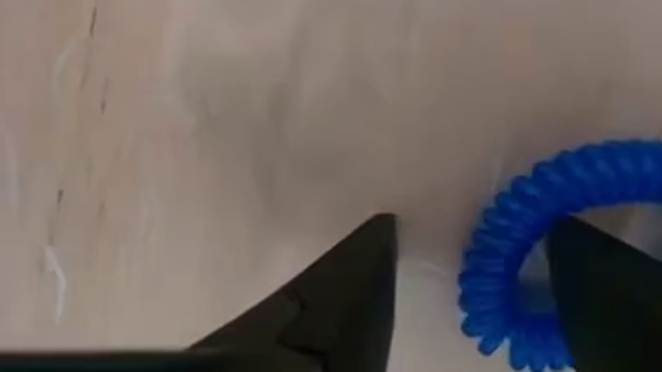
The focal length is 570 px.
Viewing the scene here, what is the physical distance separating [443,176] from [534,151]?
0.055 feet

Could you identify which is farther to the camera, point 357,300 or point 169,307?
point 169,307

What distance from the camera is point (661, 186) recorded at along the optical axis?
8.7cm

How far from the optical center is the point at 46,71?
0.105 m

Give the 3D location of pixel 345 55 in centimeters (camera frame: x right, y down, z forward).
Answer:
(0.3, -2.2, 9.6)

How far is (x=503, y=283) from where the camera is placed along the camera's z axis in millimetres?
97

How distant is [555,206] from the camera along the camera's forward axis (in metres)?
0.092

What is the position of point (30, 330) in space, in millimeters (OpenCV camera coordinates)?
(-57, 28, 123)

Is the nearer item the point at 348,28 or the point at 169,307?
the point at 348,28

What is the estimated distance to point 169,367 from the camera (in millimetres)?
38

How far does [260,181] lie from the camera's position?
0.106 metres

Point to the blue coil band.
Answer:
(620,174)

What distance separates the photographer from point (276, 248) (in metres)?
0.110

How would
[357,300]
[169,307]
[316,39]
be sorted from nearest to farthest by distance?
[357,300] < [316,39] < [169,307]

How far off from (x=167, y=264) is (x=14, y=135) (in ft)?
0.114

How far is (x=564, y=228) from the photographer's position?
0.093m

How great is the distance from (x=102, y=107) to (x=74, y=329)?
0.149 ft

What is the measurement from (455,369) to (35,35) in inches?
3.81
